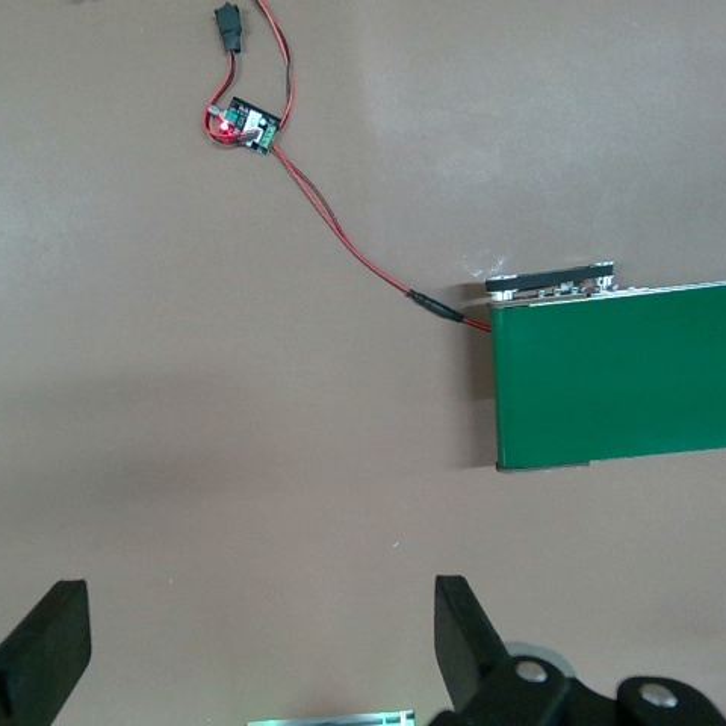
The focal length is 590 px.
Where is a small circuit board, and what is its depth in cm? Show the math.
Position in the image: (253, 121)
Edge pixels: (224, 113), (273, 137)
Span in the image = √((273 - 224)² + (137 - 113)²) = 55 px
True span ≈ 5.0 cm
Depth = focal length × true span / span in the image = 590 × 5.0 / 55 = 53.6 cm
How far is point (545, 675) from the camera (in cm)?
10.2
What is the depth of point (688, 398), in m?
0.51
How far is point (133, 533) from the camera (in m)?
0.63
